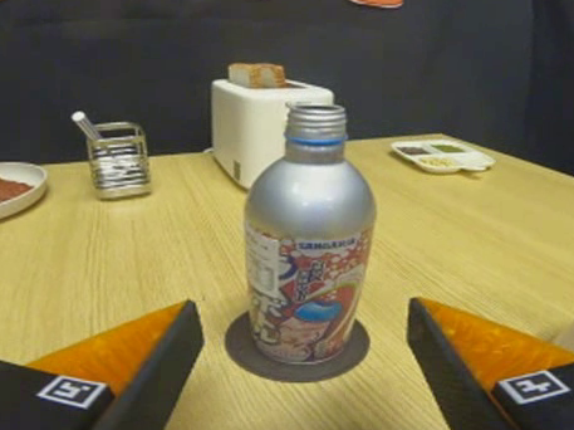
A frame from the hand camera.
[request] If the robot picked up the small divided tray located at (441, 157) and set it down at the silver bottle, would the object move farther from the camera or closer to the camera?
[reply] closer
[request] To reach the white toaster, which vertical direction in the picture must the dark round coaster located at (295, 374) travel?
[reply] up
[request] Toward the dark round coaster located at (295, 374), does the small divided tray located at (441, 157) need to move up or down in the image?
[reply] down
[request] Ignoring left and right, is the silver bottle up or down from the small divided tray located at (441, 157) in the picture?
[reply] down
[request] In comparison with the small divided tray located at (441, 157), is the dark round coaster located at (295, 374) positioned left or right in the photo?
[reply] left
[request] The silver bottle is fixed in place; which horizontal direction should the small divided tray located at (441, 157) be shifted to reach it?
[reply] left
